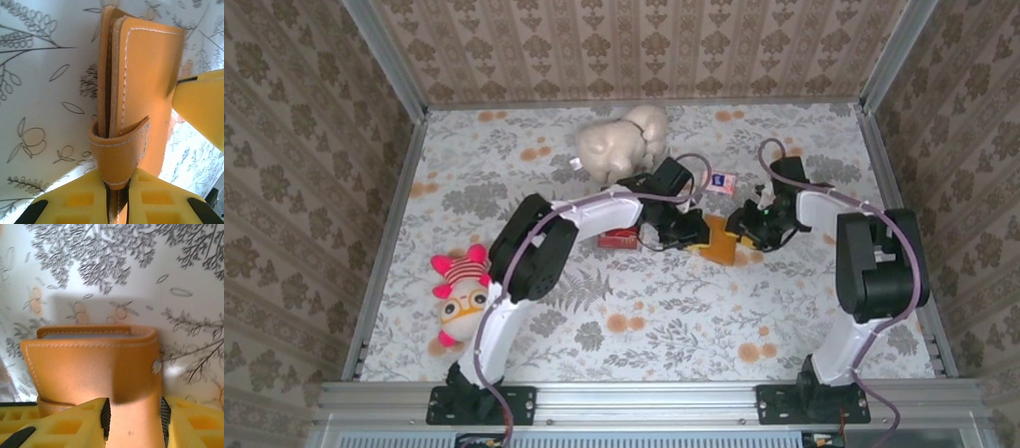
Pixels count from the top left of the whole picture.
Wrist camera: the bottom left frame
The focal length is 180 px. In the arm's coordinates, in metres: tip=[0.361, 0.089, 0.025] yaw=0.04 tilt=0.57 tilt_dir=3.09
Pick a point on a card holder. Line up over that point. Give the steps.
Card holder: at (90, 359)
Going straight down, the gripper lands at: (135, 405)
Offset right in the picture ≈ -0.023 m
Offset up in the picture ≈ 0.023 m
Picture right, in the arm's axes = (cos(yaw), sin(yaw)) = (cos(0.04), sin(0.04)) = (0.999, 0.040)
Picture up, in the arm's axes = (-sin(yaw), cos(yaw)) = (-0.040, 0.999)
Move = offset right * picture right + offset up * picture up = -0.023 * (0.999, 0.040) + 0.023 * (-0.040, 0.999) = (-0.024, 0.022) m
Goal = tip + move = (0.361, 0.089) + (-0.024, 0.022) = (0.337, 0.111) m
Length of the move = sqrt((-0.024)^2 + 0.022^2) = 0.033 m
Already lined up (within 0.02 m)? 0.033 >= 0.02, so no
